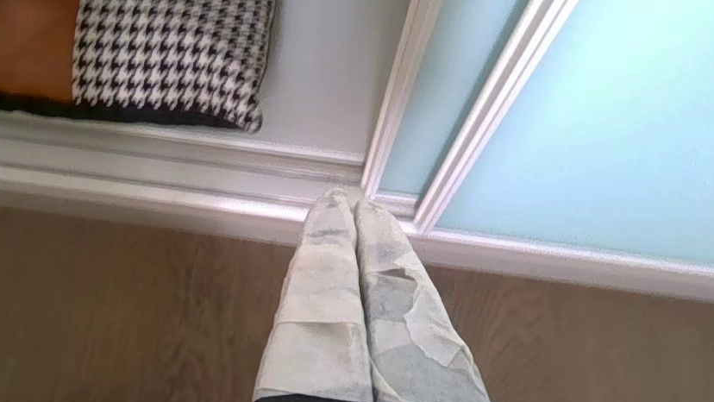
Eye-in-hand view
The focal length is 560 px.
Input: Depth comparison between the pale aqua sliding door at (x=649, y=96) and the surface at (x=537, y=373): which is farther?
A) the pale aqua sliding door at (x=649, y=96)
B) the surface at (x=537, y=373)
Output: B
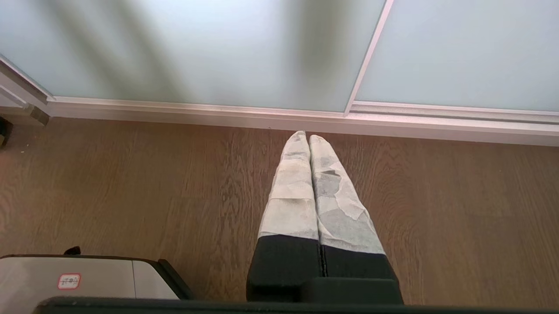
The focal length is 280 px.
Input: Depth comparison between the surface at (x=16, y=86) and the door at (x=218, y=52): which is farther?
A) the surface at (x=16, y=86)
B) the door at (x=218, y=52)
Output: A
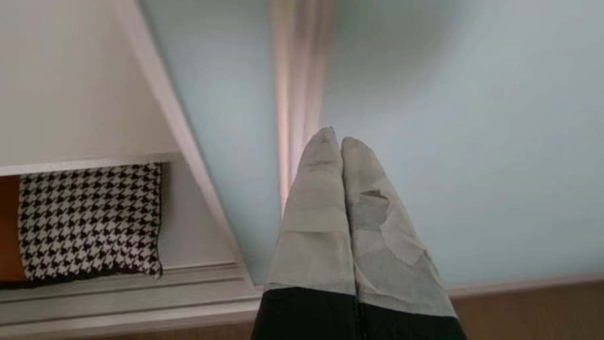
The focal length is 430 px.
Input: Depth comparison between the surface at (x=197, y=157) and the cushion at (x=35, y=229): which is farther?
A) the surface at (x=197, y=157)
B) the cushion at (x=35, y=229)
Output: B
